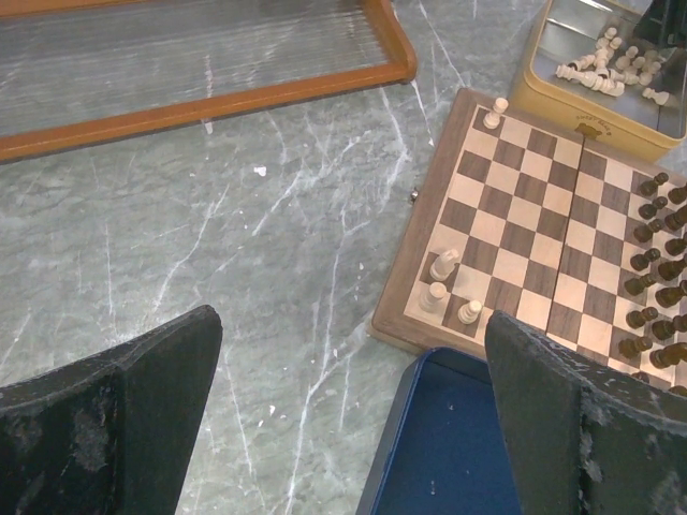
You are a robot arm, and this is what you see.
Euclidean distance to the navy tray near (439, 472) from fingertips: 26.6 centimeters
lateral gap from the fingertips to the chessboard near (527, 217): 15.5 centimeters to the right
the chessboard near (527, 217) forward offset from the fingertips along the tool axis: 23.3 centimeters
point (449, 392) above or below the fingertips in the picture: below
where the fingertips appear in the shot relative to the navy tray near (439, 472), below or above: above
